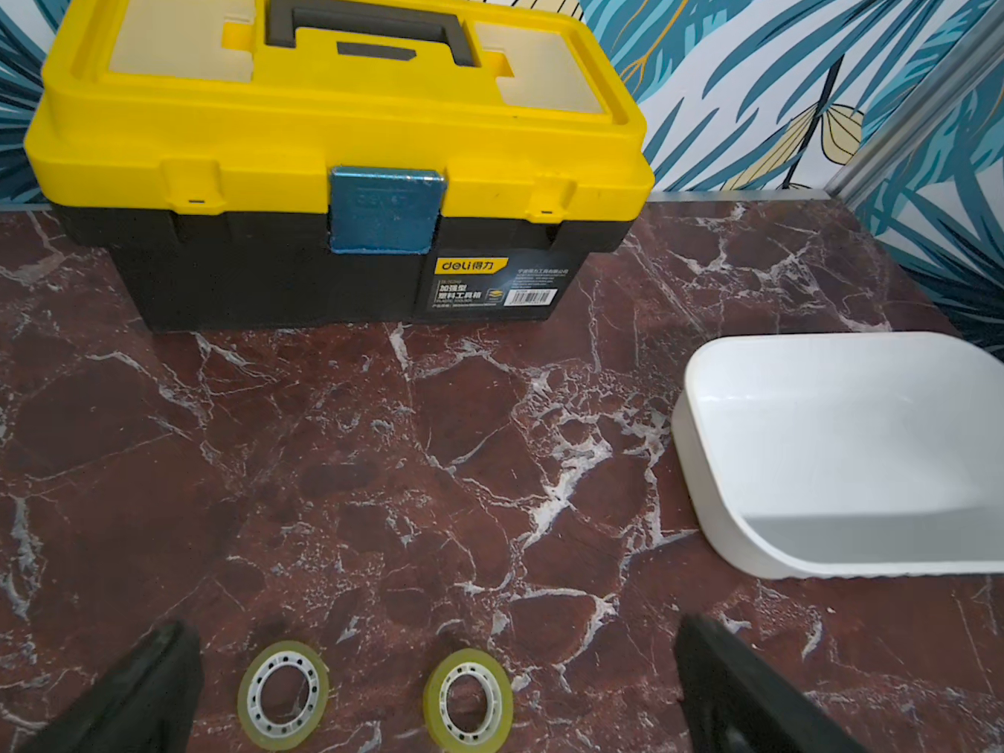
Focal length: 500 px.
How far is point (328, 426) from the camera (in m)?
0.362
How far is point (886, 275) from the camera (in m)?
0.600
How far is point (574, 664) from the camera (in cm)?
30.9
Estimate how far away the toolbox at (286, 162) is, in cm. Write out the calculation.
Real size ~ 34.6 cm
Edges: (30, 127), (639, 211)
Apparent size = sqrt((639 - 30)**2 + (211 - 127)**2) = 615 px
Depth = focal length * real size / apparent size = 500 * 34.6 / 615 = 28.1 cm
